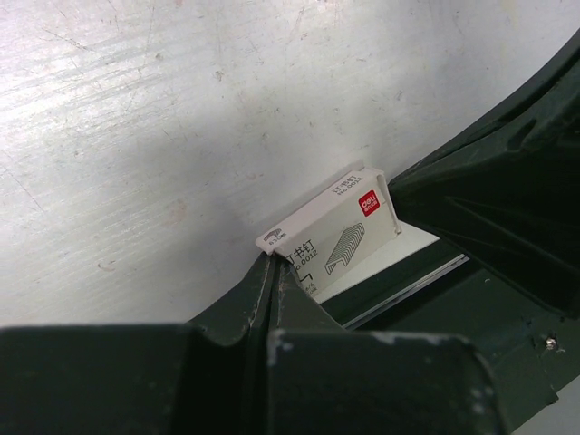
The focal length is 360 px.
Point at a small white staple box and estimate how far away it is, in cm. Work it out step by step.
Location: (349, 221)
Endpoints: (313, 199), (358, 262)
Size in pixels = sqrt((358 - 313)**2 + (262 - 199)**2) = 77 px
Real size ~ 3.2 cm
Depth = focal length * real size / size in pixels = 360 * 3.2 / 77 = 15.0 cm
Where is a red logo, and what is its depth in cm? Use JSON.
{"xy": [369, 203], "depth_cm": 14.2}
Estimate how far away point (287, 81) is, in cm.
13.8
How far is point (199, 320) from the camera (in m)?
0.08
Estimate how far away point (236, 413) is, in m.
0.06
